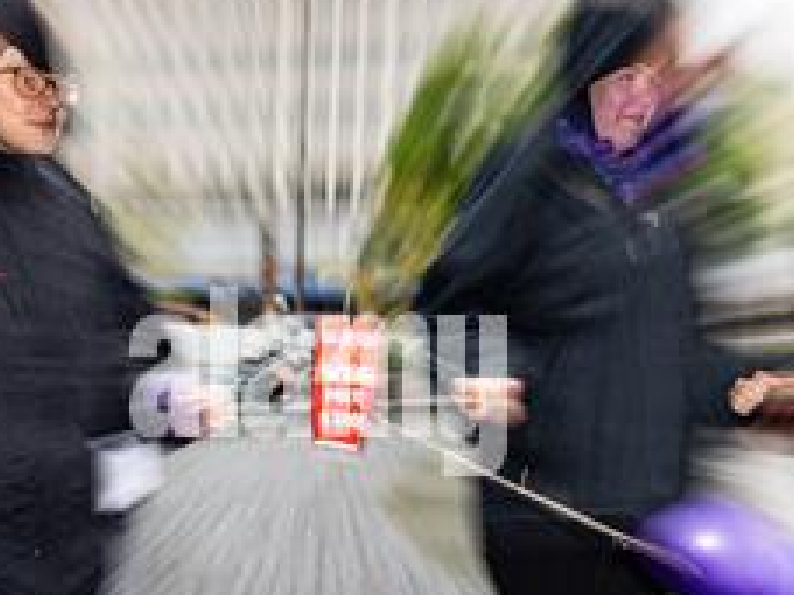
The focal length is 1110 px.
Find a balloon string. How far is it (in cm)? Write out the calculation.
Position in the image: (554, 505)
Edges: (376, 421), (697, 572)
Span in pixels = √((697 − 376)² + (572 − 421)²) = 355 px
Actual span ≈ 62.4 cm
Depth = focal length × actual span / span in pixels = 1110 × 62.4 / 355 = 195.1 cm
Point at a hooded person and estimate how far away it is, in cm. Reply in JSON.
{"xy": [585, 418], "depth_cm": 192.0}
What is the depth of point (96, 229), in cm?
193.0
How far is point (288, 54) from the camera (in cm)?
180.3
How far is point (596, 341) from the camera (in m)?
1.900
